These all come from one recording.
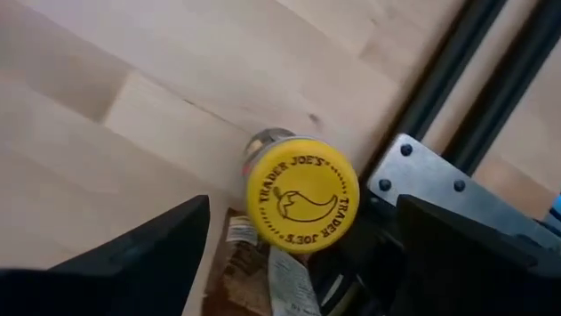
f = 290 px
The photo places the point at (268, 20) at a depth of 0.21 m.
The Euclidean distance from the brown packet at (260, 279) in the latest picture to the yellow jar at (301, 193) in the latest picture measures 0.06 m.
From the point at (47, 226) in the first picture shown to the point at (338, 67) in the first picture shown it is 0.25 m.
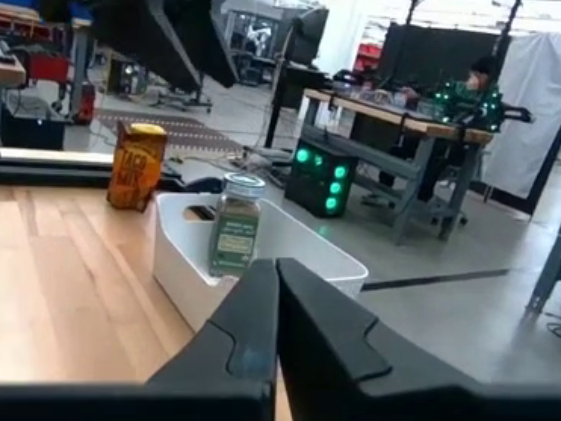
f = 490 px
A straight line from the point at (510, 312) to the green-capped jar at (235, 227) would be 2.75 m long.
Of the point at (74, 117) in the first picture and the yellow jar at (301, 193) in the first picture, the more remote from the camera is the point at (74, 117) in the first picture.
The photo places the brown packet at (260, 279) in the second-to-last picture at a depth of 0.15 m.
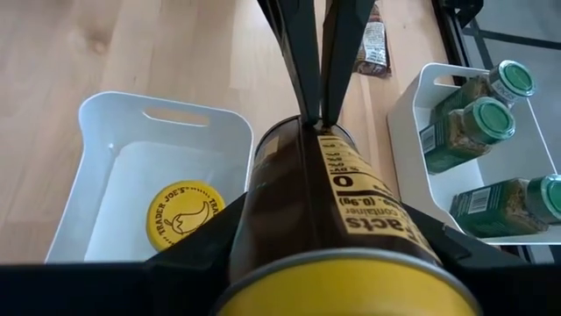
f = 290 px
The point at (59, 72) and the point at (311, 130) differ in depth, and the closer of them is the point at (311, 130).
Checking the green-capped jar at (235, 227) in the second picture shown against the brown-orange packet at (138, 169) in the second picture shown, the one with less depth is the green-capped jar.
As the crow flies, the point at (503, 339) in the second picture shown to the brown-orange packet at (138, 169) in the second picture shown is 2.37 m.
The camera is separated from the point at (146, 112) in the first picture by 0.21 m.
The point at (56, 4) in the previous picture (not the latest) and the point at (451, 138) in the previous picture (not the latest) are 3.24 m apart.
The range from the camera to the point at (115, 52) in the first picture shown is 0.21 m.
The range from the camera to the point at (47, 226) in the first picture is 0.22 m.
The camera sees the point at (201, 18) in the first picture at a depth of 0.21 m.
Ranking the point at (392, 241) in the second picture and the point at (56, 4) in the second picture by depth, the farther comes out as the point at (392, 241) in the second picture.
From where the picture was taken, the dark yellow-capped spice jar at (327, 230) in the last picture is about 0.05 m away.
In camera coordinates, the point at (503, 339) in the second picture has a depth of 2.54 m.
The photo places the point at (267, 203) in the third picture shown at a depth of 0.07 m.
